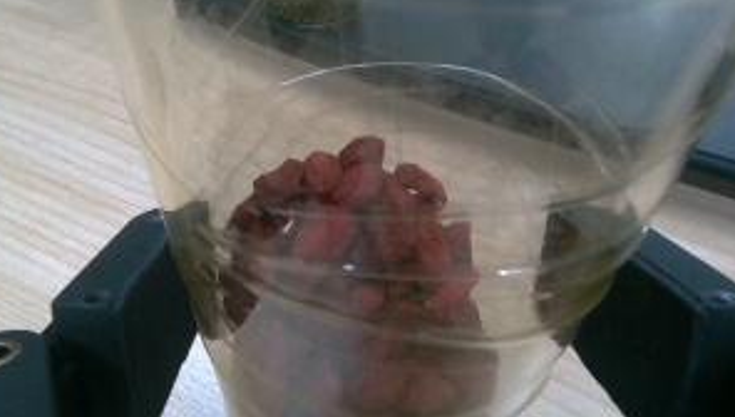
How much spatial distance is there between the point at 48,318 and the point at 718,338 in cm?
16.1

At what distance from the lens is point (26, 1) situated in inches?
11.02

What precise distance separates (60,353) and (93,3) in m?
0.272

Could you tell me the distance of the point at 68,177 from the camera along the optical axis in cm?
19.1

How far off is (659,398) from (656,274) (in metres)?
0.017

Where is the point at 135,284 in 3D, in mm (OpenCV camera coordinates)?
(-31, 10, 71)

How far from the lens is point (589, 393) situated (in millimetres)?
148

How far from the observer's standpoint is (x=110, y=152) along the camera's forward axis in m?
0.201

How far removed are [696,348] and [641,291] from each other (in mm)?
11

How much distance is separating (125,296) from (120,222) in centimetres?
12.3

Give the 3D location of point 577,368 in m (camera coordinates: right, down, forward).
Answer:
(0.057, 0.044, 0.153)

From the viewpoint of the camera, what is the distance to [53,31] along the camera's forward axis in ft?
0.853

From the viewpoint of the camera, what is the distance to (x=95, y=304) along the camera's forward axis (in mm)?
65

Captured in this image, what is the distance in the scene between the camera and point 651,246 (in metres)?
0.085

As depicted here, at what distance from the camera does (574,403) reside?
0.479 ft

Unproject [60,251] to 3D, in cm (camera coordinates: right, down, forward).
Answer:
(-10.0, 1.4, 16.9)

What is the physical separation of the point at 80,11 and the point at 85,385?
0.881ft

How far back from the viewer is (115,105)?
0.221 meters
